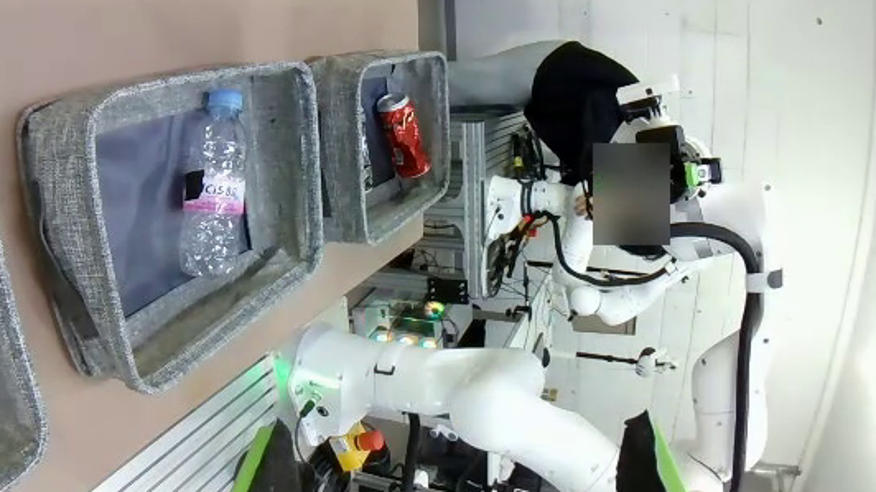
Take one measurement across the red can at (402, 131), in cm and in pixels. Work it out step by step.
Actual size ≈ 13.2 cm
Edge pixels: (391, 95), (416, 177)
Size in the image = √((416 - 391)² + (177 - 95)²) = 86 px
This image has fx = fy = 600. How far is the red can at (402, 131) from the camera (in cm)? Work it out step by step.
Depth = focal length · actual size / size in the image = 600 · 13.2 / 86 = 92.1 cm
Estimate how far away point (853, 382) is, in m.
2.90
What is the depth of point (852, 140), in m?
2.70
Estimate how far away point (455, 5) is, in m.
3.47
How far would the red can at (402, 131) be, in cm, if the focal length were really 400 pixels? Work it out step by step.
Depth = focal length · actual size / size in the image = 400 · 13.2 / 86 = 61.4 cm
